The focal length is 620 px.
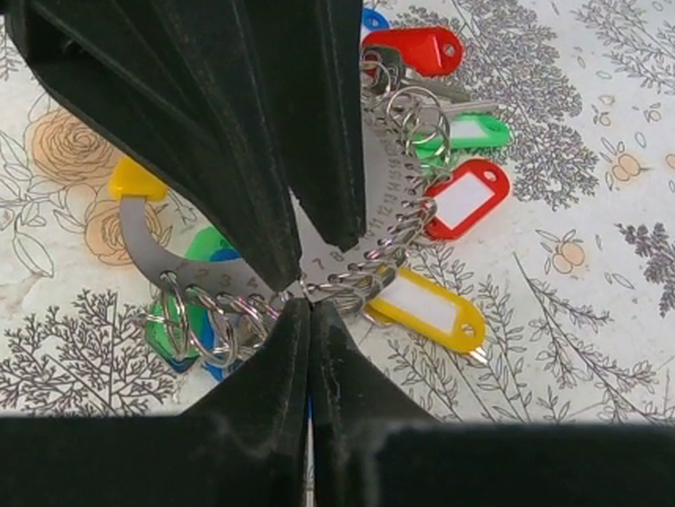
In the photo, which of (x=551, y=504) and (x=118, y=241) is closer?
(x=551, y=504)

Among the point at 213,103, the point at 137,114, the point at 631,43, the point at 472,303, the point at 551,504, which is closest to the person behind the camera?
the point at 551,504

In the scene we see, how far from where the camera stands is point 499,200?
24.6cm

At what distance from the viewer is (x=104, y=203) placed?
0.703ft

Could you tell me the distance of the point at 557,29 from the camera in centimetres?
30.6

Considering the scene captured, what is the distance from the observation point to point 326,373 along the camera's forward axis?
0.098 metres

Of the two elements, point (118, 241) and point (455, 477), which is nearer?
point (455, 477)

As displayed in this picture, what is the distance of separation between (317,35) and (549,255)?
0.155m

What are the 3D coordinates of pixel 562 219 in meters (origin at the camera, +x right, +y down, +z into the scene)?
(0.091, -0.014, 0.251)

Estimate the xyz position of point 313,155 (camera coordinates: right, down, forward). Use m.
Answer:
(-0.005, -0.022, 0.138)

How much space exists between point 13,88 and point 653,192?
0.265 meters

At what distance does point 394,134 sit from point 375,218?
55 mm

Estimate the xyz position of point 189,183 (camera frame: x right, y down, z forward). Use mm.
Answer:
(-34, -16, 139)

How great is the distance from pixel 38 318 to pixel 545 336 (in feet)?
0.568

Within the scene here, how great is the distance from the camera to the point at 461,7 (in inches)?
11.79

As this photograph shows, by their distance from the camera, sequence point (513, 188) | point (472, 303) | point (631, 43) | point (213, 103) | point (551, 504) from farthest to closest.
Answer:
point (631, 43) → point (513, 188) → point (472, 303) → point (213, 103) → point (551, 504)

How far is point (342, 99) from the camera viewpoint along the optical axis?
0.129 m

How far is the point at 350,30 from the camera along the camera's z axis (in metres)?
0.126

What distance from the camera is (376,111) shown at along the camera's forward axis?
0.822 ft

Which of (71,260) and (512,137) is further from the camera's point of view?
(512,137)

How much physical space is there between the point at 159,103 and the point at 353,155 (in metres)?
0.042

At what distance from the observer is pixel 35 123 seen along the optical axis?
223 mm

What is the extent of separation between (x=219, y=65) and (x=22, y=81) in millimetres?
164
